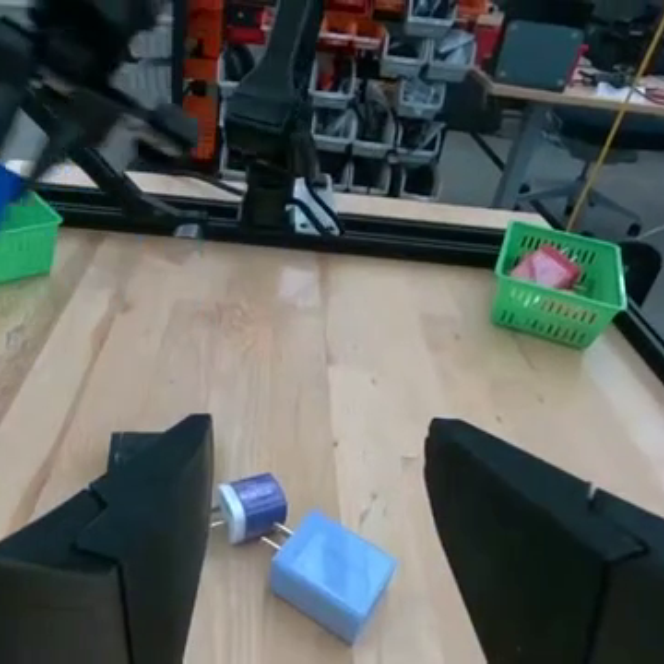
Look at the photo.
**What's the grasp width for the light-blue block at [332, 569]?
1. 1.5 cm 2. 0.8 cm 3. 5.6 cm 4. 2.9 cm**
3

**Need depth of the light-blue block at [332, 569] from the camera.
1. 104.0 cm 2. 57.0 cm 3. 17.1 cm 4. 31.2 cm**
4

